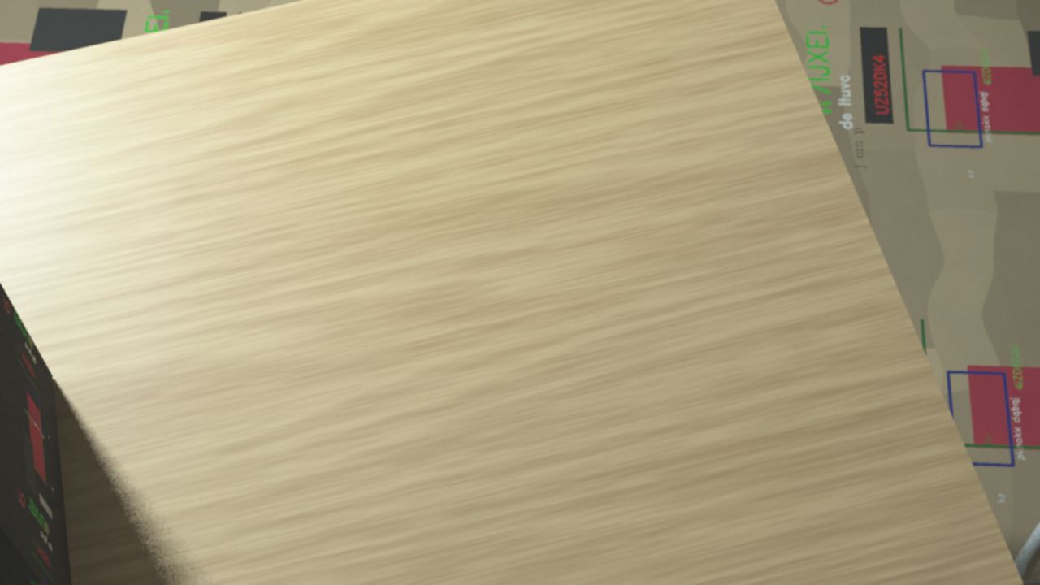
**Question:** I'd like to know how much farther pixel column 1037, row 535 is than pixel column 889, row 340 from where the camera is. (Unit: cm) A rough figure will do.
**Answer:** 47 cm

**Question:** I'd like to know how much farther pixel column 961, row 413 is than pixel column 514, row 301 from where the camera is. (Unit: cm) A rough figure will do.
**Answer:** 50 cm

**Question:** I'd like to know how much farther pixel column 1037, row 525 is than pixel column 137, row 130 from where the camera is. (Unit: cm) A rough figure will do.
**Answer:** 43 cm

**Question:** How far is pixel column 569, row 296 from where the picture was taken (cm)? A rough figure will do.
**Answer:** 51 cm

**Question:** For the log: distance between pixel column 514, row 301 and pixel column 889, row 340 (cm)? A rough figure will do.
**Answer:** 11 cm

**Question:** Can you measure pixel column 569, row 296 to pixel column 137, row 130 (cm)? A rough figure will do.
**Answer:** 15 cm

